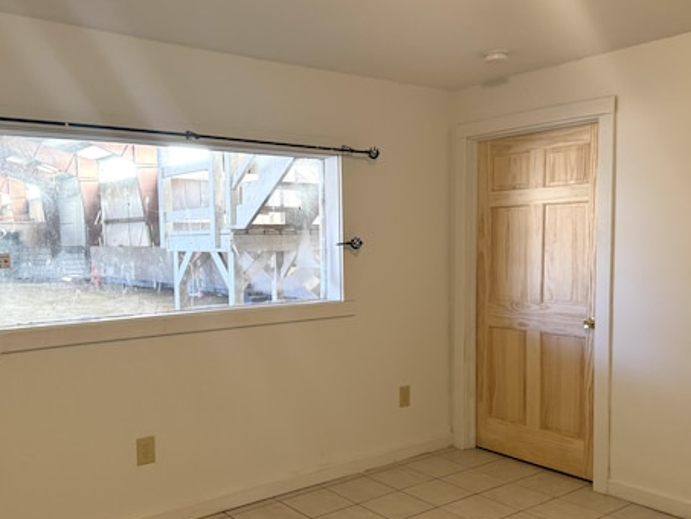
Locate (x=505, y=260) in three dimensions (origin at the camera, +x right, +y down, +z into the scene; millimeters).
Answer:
(934, 7, 3891)

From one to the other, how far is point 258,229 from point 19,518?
1693 millimetres

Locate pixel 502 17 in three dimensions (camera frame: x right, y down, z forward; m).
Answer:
(0.63, -0.97, 2.74)

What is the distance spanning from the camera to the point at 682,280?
3030mm

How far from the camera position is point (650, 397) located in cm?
316

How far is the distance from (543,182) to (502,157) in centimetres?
33

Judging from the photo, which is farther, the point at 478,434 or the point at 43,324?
the point at 478,434

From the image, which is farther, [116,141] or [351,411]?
[351,411]

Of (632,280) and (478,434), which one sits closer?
(632,280)

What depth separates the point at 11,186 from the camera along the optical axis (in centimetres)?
269

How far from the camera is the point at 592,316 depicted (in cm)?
344

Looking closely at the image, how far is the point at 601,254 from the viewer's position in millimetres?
3307

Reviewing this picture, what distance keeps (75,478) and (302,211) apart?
1727 millimetres

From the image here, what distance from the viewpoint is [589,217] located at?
347cm

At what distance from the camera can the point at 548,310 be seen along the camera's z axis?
3.67m

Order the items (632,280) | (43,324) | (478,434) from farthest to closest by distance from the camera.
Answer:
1. (478,434)
2. (632,280)
3. (43,324)

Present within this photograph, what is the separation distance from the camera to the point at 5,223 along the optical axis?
2676mm

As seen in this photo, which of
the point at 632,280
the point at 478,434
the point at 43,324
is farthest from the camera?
the point at 478,434

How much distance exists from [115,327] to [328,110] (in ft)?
5.18

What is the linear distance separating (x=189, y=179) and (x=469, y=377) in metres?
2.07

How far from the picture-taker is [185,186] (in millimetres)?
3185

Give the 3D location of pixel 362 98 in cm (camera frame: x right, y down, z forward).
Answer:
(9, -88, 370)

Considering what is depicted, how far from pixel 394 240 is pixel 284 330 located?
34.9 inches
